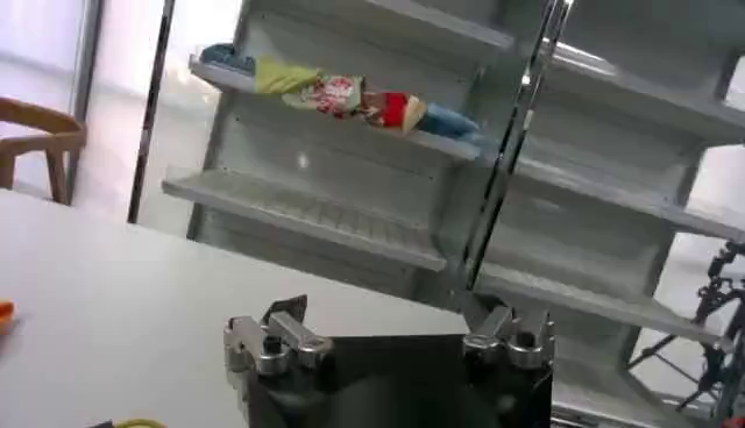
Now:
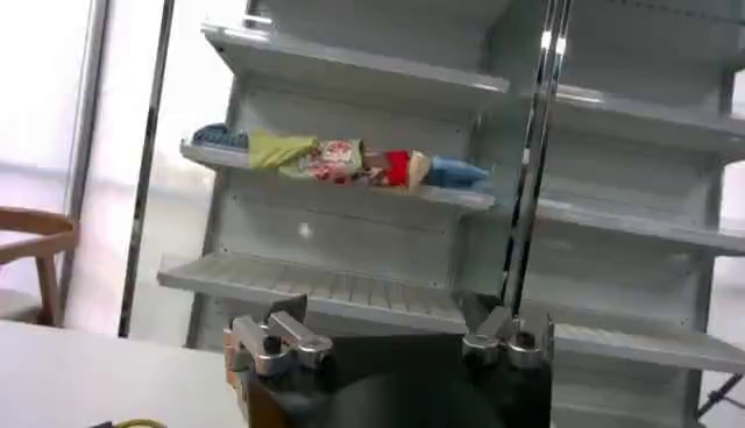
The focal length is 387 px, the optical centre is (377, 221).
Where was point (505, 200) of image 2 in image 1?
[490, 155]
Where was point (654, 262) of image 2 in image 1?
[621, 230]
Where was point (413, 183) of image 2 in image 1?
[407, 126]
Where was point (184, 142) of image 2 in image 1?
[193, 58]
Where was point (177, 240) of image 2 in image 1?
[181, 153]
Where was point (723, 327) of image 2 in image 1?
[668, 293]
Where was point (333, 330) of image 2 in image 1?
[318, 254]
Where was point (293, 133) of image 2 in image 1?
[300, 62]
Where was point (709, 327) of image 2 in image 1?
[656, 292]
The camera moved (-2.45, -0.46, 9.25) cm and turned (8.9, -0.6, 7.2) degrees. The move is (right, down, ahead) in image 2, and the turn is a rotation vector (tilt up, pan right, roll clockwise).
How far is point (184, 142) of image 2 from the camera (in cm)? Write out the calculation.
In image 1: (193, 58)
Lens distortion: small
Corrected for the turn = (193, 58) rotated by (-8.9, 0.6, -7.2) degrees = (192, 148)
Parallax in x = 192 - 184 = 8 px, too small to triangulate
Depth: about 109.1 cm
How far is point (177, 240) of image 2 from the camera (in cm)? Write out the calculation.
In image 1: (181, 153)
Lens distortion: small
Corrected for the turn = (181, 153) rotated by (-8.9, 0.6, -7.2) degrees = (185, 238)
Parallax in x = 185 - 177 = 8 px, too small to triangulate
Depth: about 117.1 cm
